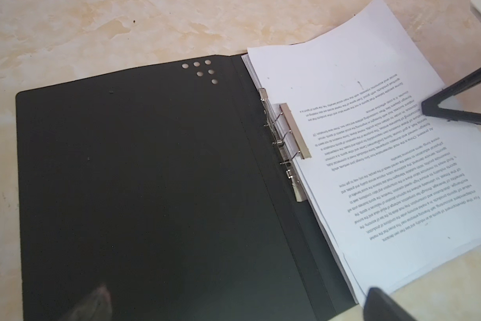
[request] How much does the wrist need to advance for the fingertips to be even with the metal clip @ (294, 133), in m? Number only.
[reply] 0.210
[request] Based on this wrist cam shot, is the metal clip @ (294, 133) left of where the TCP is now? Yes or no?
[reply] no
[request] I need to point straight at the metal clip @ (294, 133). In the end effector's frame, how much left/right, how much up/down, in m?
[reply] right: 0.069 / down: 0.028
